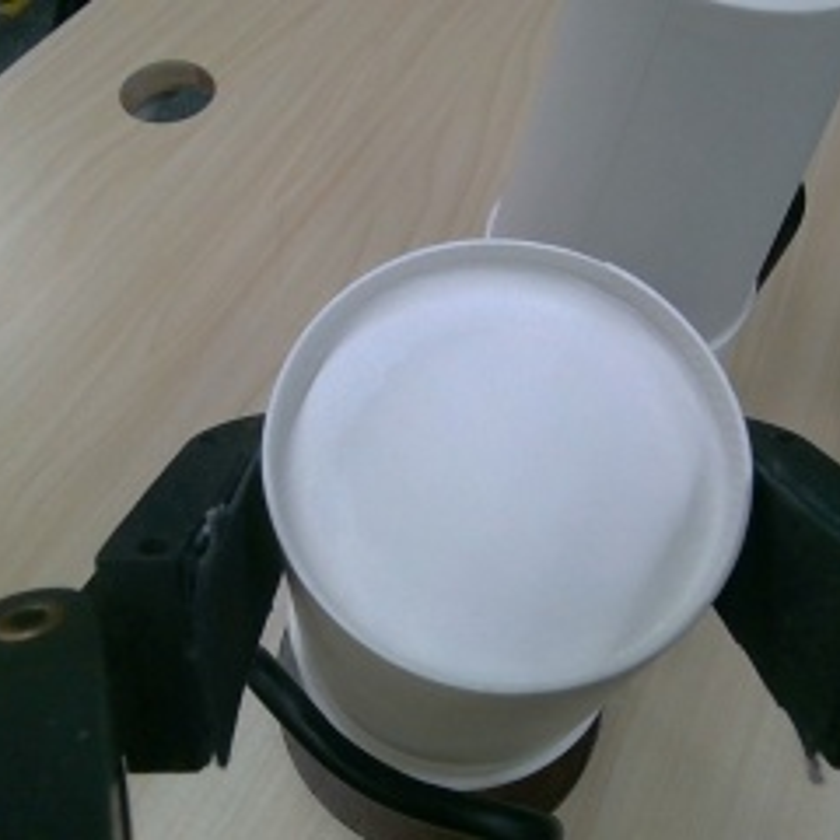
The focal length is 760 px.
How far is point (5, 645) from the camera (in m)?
0.063
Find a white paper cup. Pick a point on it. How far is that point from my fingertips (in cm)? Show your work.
Where the fingertips would meet: at (482, 471), depth ~ 11.4 cm
White paper cup: at (505, 456), depth ~ 8.6 cm
Forward = object depth - fingertip depth = 8.6 - 11.4 = -2.8 cm
Right of the fingertips ~ 0.0 cm
Down from the fingertips ~ -0.3 cm
Distance = sqrt(forward**2 + right**2 + down**2) = sqrt((-2.8)**2 + 0.0**2 + (-0.3)**2) = 2.8 cm
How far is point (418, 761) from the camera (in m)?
0.112
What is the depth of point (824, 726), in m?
0.074
